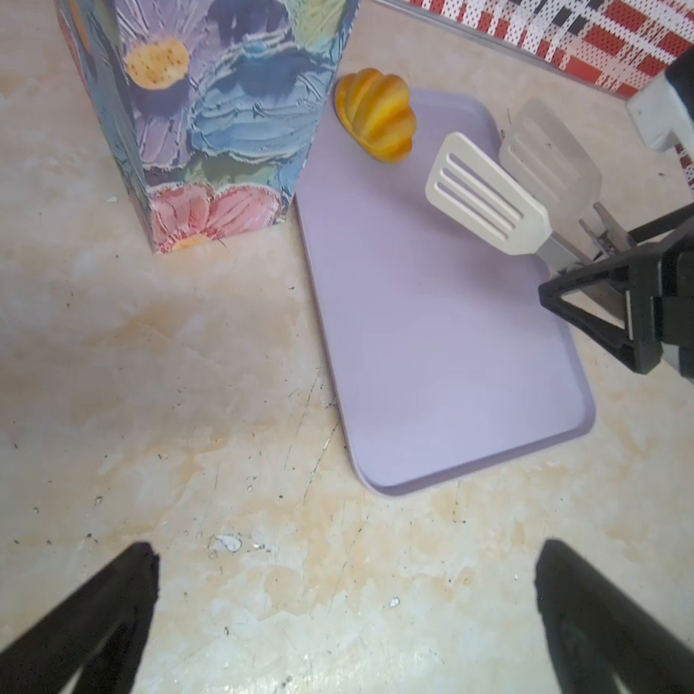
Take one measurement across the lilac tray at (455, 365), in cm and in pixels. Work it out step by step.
Real size ≈ 28.6 cm
Edge pixels: (387, 164), (485, 467)
Size in pixels = √((485 - 387)² + (467 - 164)²) = 318 px
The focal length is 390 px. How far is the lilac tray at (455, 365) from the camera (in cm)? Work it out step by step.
Distance from the camera = focal length · real size / size in pixels = 390 · 28.6 / 318 = 35.1 cm
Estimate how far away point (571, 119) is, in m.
0.553
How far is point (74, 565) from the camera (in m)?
0.226
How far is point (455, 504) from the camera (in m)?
0.321
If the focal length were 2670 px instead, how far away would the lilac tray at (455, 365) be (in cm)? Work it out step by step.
Distance from the camera = focal length · real size / size in pixels = 2670 · 28.6 / 318 = 240.1 cm
